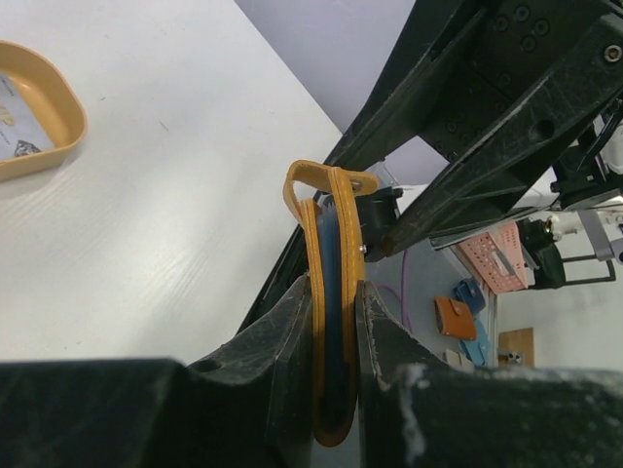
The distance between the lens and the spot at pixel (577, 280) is 237.9 cm.
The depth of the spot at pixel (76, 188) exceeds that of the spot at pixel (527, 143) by 26.2 cm.
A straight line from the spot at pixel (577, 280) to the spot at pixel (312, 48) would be 236.3 cm long.
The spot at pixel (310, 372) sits 10.4 cm from the camera.
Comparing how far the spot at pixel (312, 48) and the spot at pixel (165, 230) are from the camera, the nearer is the spot at pixel (165, 230).
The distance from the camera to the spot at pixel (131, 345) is 40.6 cm.
